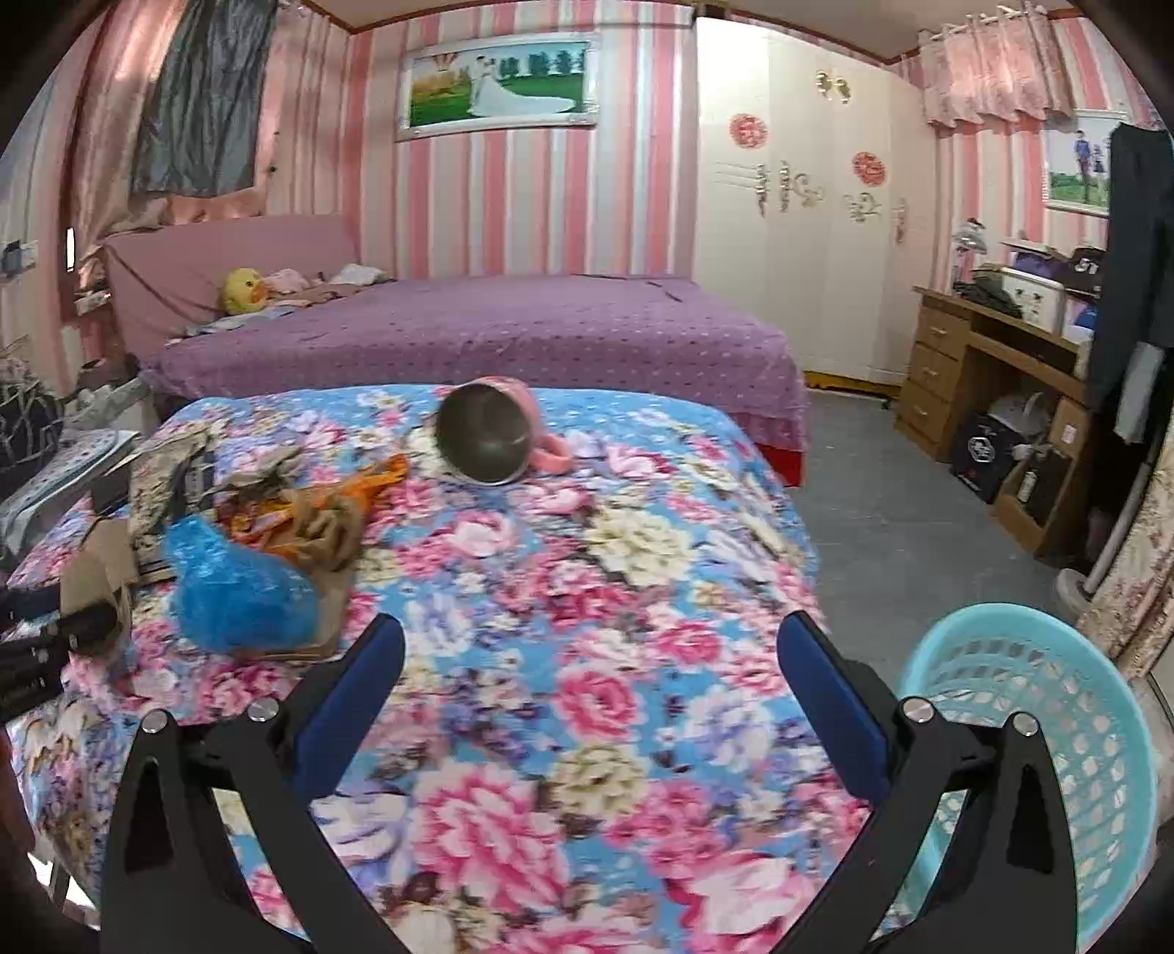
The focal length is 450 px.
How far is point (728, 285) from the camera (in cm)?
212.6
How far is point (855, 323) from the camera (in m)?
2.163
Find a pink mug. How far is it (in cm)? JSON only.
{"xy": [491, 432], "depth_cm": 34.6}
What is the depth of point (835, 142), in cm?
166.6
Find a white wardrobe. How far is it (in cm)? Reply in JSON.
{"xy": [813, 236], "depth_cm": 195.6}
